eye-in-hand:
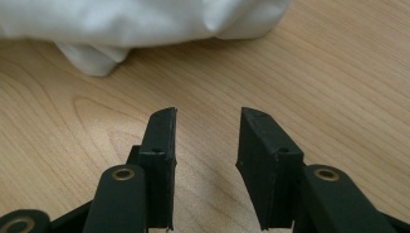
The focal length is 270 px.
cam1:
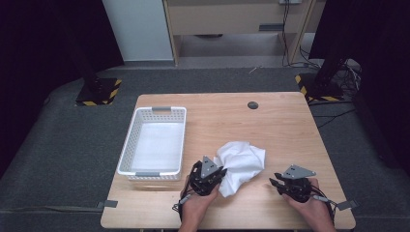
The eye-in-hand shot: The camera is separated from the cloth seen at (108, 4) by 4.6 inches.
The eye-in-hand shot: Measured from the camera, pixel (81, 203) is 4.4 inches away.
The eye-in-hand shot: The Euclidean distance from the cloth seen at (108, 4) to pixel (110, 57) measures 1.2 inches.
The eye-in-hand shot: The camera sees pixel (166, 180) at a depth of 2.8 inches.
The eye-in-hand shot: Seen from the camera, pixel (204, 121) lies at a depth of 5.5 inches.
